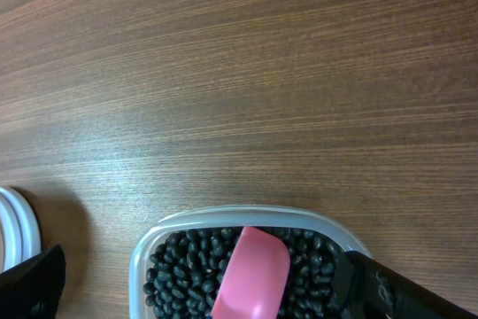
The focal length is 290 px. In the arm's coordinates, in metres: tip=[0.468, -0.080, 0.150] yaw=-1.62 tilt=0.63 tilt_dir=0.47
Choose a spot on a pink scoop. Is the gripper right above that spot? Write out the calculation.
Pink scoop: at (253, 284)
Where the gripper would land: (255, 228)
Error right in the picture ≈ 0.001 m
Error up in the picture ≈ -0.030 m
Picture right, in the arm's axes = (cos(yaw), sin(yaw)) = (cos(-1.62), sin(-1.62)) = (-0.049, -0.999)
Picture up, in the arm's axes = (-sin(yaw), cos(yaw)) = (0.999, -0.049)
Move = error right × picture right + error up × picture up = 0.001 × (-0.049, -0.999) + (-0.030) × (0.999, -0.049) = (-0.030, 0.000) m
New position = tip + move = (0.468, -0.080) + (-0.030, 0.000) = (0.438, -0.080) m
Distance to move = √((-0.030)² + 0.000²) = 0.030 m
Lined up (within 0.02 m)? 0.030 ≥ 0.02, so no
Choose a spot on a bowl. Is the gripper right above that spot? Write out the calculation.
Bowl: at (237, 215)
Where the gripper would land: (255, 228)
Error right in the picture ≈ -0.010 m
Error up in the picture ≈ 0.008 m
Picture right, in the arm's axes = (cos(yaw), sin(yaw)) = (cos(-1.62), sin(-1.62)) = (-0.049, -0.999)
Picture up, in the arm's axes = (-sin(yaw), cos(yaw)) = (0.999, -0.049)
Move = error right × picture right + error up × picture up = -0.010 × (-0.049, -0.999) + 0.008 × (0.999, -0.049) = (0.008, 0.010) m
New position = tip + move = (0.468, -0.080) + (0.008, 0.010) = (0.476, -0.070) m
Distance to move = √(0.008² + 0.010²) = 0.013 m
Lined up (within 0.02 m)? 0.013 < 0.02, so yes
